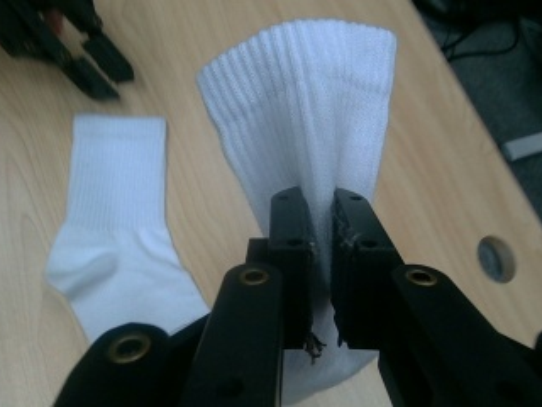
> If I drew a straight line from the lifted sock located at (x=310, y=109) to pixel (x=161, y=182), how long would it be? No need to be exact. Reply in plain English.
Straight line: 22cm.
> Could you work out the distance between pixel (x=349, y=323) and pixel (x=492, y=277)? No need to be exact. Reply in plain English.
Estimated: 36cm.
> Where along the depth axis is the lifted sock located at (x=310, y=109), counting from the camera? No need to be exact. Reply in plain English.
Estimated at 10cm.
